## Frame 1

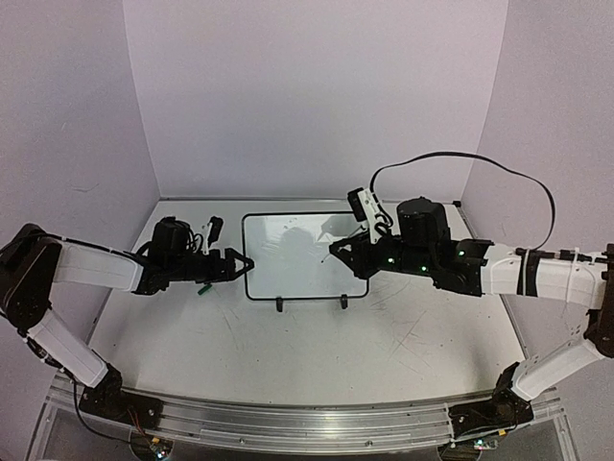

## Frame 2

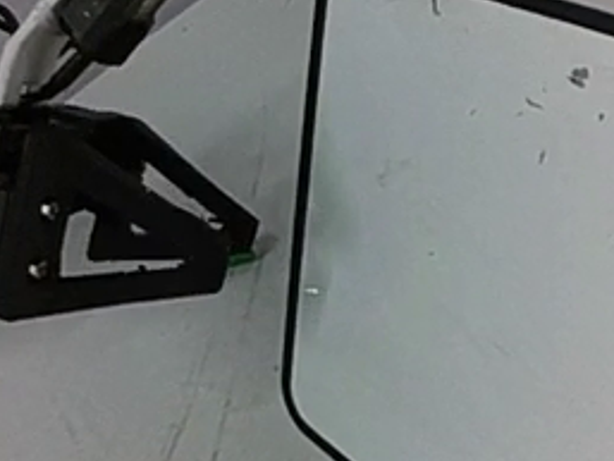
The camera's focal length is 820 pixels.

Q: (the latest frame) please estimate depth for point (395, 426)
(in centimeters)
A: around 31.7 centimeters
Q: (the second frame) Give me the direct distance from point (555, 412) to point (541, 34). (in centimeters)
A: around 12.0 centimeters
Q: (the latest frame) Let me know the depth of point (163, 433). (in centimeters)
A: around 41.9 centimeters
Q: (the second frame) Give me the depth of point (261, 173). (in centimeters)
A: around 53.0 centimeters
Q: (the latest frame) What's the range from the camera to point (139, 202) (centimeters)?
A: around 28.4 centimeters
